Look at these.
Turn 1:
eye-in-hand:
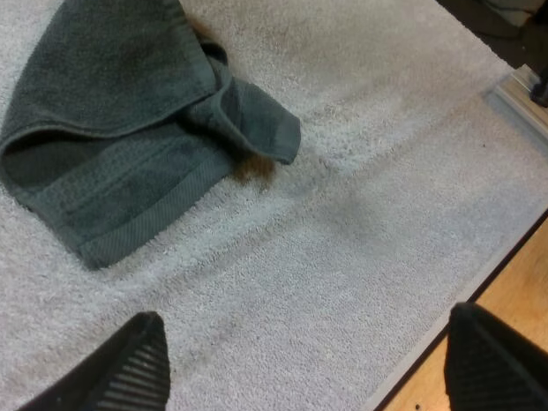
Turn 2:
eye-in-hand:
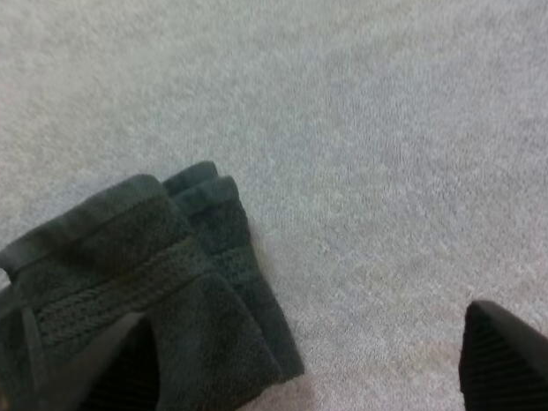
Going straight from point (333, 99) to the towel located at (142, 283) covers 19 cm.
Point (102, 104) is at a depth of 40 cm.
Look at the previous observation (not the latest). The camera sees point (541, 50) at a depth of 116 cm.
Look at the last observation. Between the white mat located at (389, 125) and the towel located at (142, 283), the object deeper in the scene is the white mat.
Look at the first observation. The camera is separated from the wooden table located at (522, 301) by 44 cm.
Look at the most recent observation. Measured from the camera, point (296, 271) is 36 cm away.
